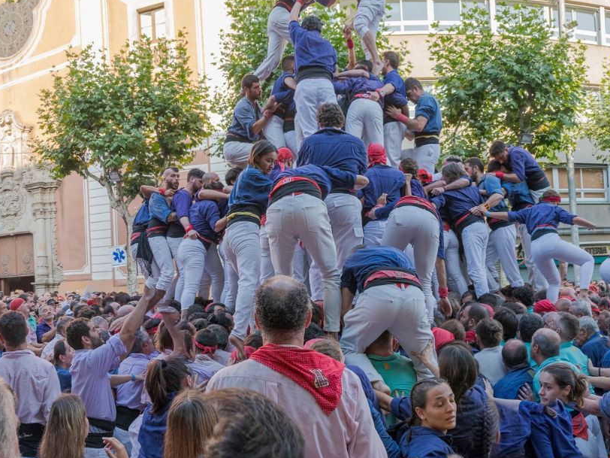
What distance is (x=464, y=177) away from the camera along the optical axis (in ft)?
35.8

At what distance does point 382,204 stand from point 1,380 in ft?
21.5

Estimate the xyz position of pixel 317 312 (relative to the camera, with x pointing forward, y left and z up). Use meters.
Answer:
(7.19, -0.12, -0.80)

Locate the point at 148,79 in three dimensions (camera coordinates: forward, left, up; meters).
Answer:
(24.80, 5.08, 4.86)

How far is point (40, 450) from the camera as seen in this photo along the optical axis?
140 inches

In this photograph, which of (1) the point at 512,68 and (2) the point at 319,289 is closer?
(2) the point at 319,289

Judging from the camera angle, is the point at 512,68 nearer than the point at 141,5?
Yes

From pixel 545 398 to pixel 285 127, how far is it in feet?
25.9

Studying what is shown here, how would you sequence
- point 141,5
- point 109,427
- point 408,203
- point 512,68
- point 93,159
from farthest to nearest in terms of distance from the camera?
point 141,5 > point 93,159 > point 512,68 > point 408,203 > point 109,427

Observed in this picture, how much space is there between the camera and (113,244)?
101ft

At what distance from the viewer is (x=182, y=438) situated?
2.65m

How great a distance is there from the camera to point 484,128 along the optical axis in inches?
857

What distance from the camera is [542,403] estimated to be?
446 cm

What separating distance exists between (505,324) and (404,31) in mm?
23509

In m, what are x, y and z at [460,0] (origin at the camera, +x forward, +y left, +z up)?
(28.81, -5.98, 8.79)

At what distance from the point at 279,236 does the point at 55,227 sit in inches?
1103

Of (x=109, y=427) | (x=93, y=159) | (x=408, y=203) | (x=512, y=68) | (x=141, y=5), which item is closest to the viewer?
(x=109, y=427)

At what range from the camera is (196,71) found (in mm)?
28260

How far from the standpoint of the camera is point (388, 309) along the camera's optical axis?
549 centimetres

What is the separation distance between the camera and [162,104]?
80.2 feet

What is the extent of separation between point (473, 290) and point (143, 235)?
17.6 feet

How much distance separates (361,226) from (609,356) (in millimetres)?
3169

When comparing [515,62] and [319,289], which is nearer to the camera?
[319,289]
